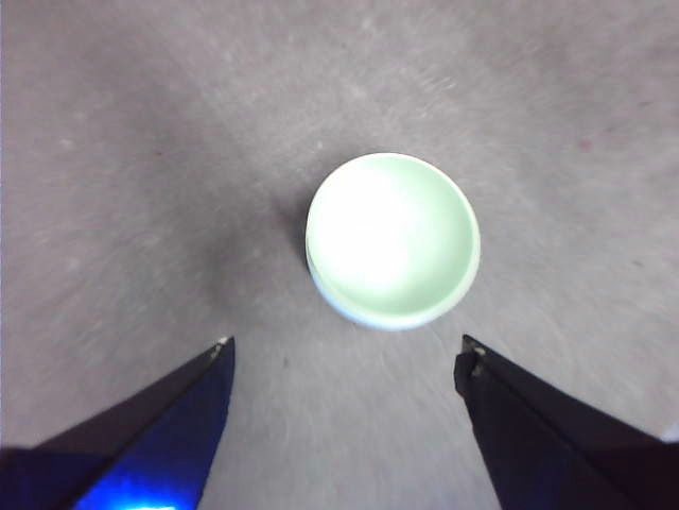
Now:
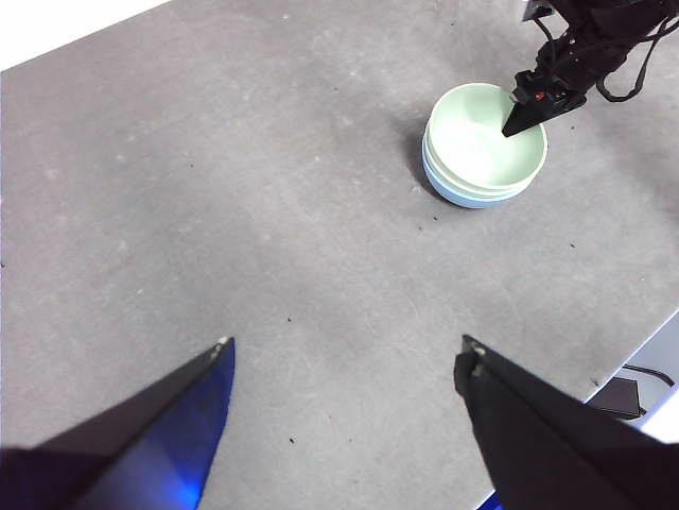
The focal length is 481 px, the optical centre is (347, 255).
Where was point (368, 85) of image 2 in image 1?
[383, 41]
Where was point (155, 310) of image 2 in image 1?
[117, 351]
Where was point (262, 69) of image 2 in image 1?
[247, 18]
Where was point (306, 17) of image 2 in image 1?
out of view
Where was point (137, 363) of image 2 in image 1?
hidden
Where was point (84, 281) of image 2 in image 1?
[27, 312]
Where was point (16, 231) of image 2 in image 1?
out of view
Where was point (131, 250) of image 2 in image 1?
[84, 270]
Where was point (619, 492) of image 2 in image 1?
on the gripper
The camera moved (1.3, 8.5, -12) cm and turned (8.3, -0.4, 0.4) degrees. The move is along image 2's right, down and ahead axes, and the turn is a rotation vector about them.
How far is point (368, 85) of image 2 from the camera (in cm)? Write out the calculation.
In image 1: (383, 41)
Lens distortion: small
With the camera's turn undone = (383, 41) rotated by (-8.3, 0.4, -0.4) degrees = (383, 120)
Disparity in y = 120 - 85 = 35 px
Pixels from centre = 120 - 255 = -135 px
Depth = (focal length · move down - pixels from centre · move ahead) / disparity = (481 · 8.5 - (-135) · (-12)) / 35 = (4088.5 - 1620) / 35 = 2468.5 / 35 = 70.5 cm
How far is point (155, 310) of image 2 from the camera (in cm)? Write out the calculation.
In image 1: (117, 351)
Lens distortion: small
With the camera's turn undone = (117, 351) rotated by (-8.3, 0.4, -0.4) degrees = (113, 427)
Disparity in y = 427 - 310 = 117 px
Pixels from centre = 427 - 255 = 172 px
Depth = (focal length · move down - pixels from centre · move ahead) / disparity = (481 · 8.5 - 172 · (-12)) / 117 = (4088.5 - (-2064)) / 117 = 6152.5 / 117 = 52.6 cm
